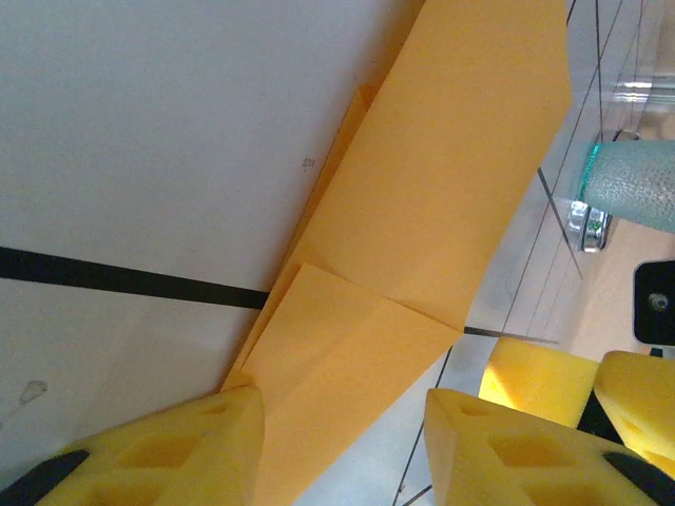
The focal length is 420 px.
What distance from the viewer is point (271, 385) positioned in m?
0.094

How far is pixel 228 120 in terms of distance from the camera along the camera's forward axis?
72 millimetres

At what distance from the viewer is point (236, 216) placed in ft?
0.259

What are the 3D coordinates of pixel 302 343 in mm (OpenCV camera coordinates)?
(-8, 20, 97)

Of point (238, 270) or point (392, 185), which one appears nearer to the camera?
point (238, 270)

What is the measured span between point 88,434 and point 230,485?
2.5cm

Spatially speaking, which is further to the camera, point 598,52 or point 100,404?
point 598,52

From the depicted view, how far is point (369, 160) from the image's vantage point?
0.322 ft

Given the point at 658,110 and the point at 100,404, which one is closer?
the point at 100,404

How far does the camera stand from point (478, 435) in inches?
2.71

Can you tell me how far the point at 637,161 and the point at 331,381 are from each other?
1.120 ft

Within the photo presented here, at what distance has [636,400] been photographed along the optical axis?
0.393 ft

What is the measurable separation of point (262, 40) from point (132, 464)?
73 millimetres

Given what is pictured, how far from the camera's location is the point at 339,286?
0.330 feet

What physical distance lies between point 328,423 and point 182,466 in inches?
2.30

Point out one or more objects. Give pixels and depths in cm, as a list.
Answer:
- paper [422, 211]: 11.7 cm

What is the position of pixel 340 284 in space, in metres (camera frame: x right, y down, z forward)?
(0.001, 0.007, 0.101)

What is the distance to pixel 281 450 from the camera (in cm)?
10.3
